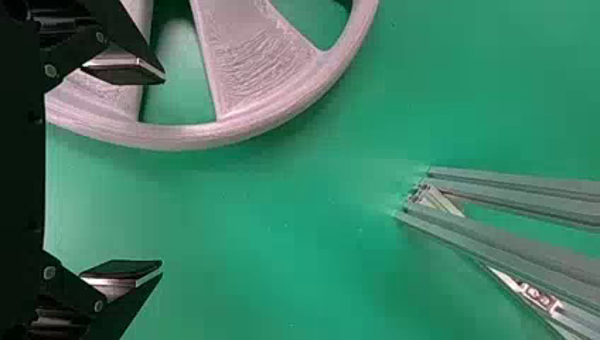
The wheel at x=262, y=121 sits 0.208 metres from the camera.
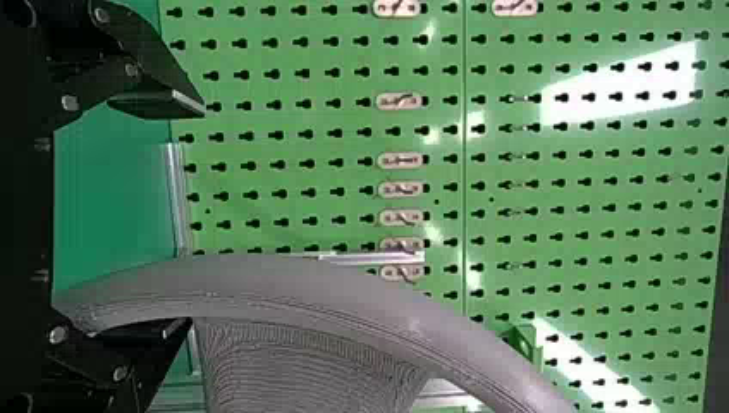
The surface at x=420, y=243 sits 0.666 metres from the camera.
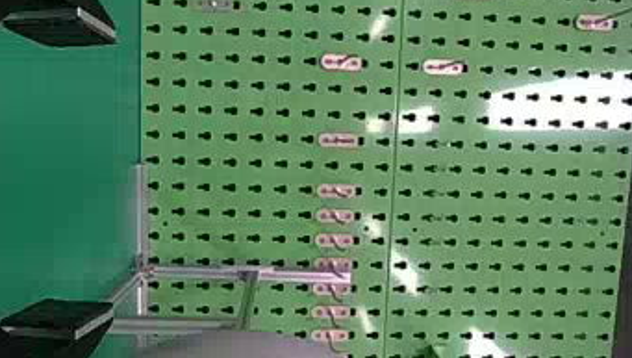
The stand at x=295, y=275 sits 0.793 metres from the camera.
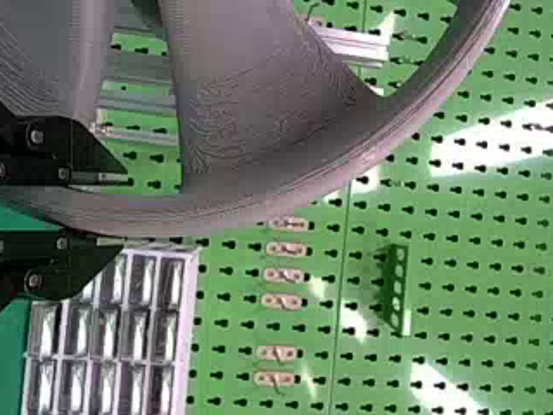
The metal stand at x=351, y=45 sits 0.303 metres from the camera.
